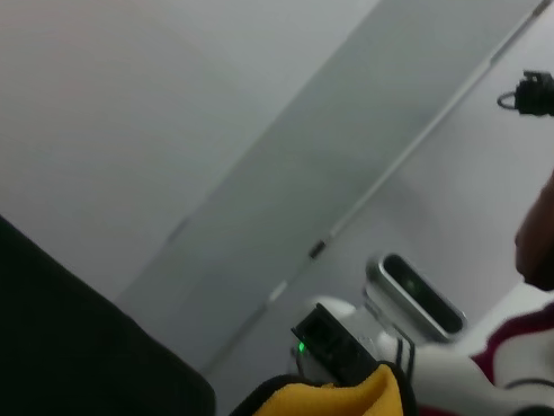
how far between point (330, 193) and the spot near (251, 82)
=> approx. 22.2 cm
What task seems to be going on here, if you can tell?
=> No clear task is visible
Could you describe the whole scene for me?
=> The view is tilted and a bit blurry, with pale grey and white surfaces crossed by a long diagonal strip. Along the bottom there is a large dark shape on the left and something yellow with black edging near the middle. On the right are white equipment with a rounded silver and black bar-shaped device, and a patch of dark red.
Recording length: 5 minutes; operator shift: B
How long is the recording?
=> 5 minutes
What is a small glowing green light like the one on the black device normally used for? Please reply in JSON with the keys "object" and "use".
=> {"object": "small green light", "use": "showing that a device is powered on or active"}
